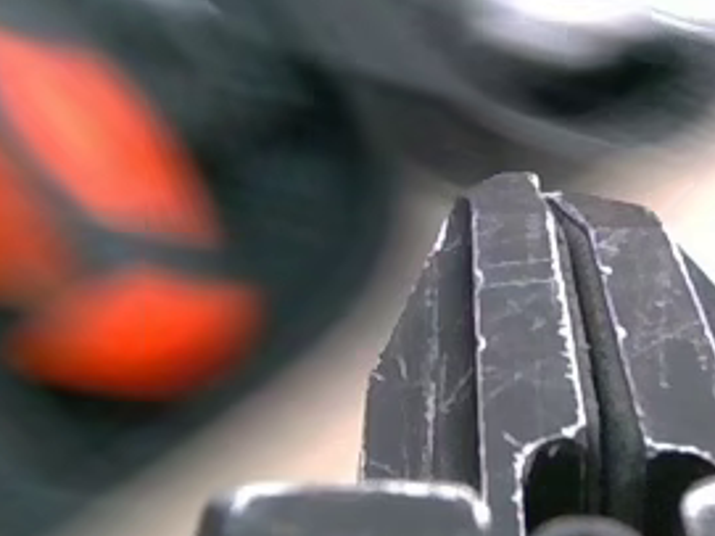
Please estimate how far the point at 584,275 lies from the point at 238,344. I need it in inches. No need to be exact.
3 in
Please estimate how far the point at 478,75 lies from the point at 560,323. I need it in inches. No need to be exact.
4 in
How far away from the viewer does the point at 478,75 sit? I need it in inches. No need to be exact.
6 in
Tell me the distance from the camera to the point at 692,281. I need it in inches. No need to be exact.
3 in
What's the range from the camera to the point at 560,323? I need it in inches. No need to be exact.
3 in
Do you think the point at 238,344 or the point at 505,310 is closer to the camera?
the point at 505,310
